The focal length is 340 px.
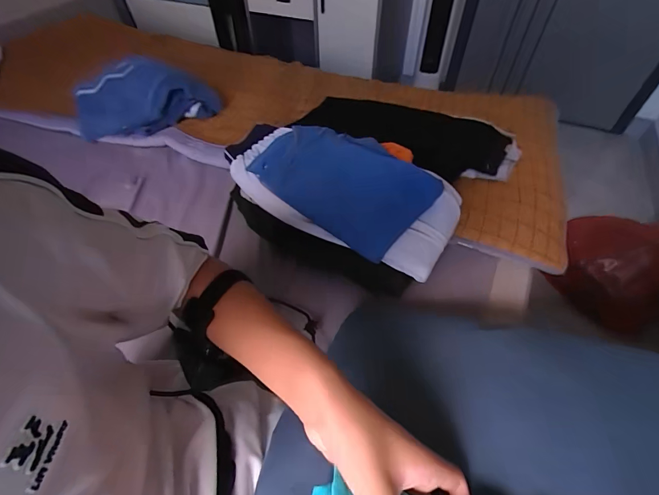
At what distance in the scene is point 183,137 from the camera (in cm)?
85.2

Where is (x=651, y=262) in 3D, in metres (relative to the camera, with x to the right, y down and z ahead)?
(0.936, 0.044, 0.983)

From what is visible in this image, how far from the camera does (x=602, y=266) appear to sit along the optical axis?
1.056 meters

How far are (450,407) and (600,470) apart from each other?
15.4cm

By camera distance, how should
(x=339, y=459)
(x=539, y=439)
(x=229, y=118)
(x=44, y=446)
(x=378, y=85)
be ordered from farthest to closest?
(x=378, y=85), (x=229, y=118), (x=539, y=439), (x=339, y=459), (x=44, y=446)

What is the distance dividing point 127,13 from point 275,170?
1.738 meters

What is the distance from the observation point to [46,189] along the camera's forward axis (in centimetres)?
20.1

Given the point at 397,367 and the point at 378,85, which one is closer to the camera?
the point at 397,367

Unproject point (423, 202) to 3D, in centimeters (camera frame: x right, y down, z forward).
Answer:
(16.0, -7.6, 57.7)

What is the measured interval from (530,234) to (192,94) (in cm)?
89.5

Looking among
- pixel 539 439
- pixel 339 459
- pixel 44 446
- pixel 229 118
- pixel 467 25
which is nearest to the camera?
pixel 44 446

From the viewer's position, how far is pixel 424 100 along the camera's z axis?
0.970m

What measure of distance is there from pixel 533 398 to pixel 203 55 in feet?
5.038

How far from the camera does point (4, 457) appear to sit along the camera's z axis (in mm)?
167

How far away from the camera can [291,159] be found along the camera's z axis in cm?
60.6

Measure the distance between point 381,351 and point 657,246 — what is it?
3.451 ft

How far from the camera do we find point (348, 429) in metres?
0.233

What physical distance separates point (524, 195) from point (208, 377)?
678 mm

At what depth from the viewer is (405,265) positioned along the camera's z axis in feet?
1.765

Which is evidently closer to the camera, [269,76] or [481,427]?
[481,427]

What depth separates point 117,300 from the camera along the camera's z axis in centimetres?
26.8

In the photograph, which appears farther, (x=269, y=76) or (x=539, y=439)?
(x=269, y=76)

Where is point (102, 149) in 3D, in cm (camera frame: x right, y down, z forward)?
(-60.1, -26.1, 89.6)
